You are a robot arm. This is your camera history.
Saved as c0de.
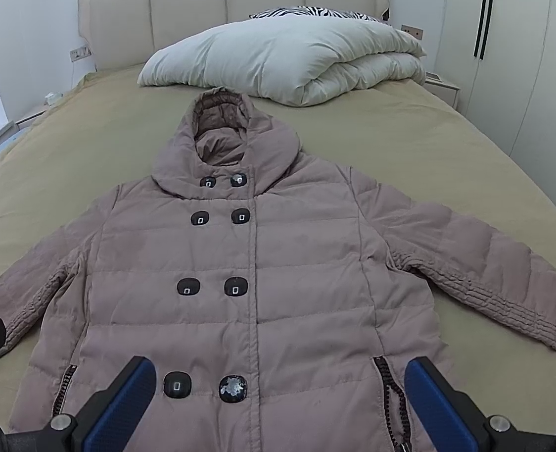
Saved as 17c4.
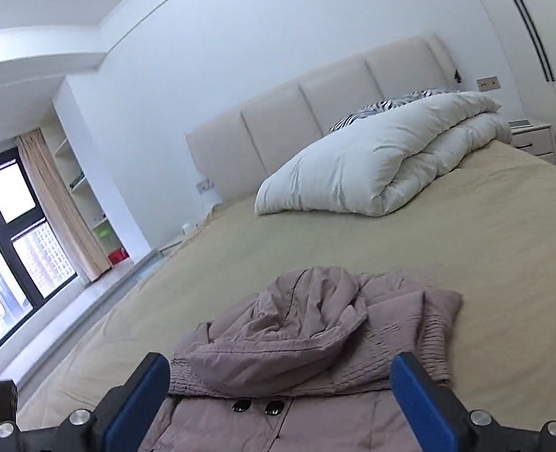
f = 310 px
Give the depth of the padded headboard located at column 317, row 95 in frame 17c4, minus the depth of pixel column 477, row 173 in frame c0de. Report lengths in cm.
126.9

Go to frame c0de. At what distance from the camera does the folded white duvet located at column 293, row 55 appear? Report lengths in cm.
67.3

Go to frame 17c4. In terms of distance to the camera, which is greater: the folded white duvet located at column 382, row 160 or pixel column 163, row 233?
pixel column 163, row 233

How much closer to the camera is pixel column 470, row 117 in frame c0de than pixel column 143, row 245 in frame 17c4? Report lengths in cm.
52.4

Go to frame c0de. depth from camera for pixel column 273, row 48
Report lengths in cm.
69.4

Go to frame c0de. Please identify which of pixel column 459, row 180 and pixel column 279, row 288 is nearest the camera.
pixel column 279, row 288

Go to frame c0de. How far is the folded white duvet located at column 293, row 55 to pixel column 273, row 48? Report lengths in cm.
6.3

